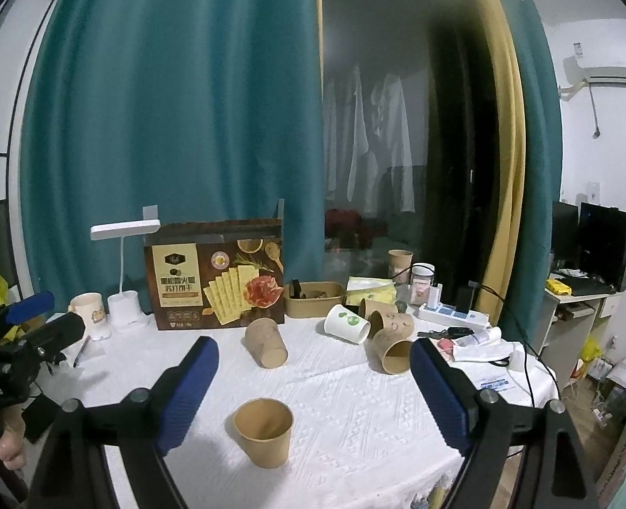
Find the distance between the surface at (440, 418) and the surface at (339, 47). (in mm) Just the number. 1687
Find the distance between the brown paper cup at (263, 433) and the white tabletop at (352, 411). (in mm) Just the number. 152
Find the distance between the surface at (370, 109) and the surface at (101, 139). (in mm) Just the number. 1372
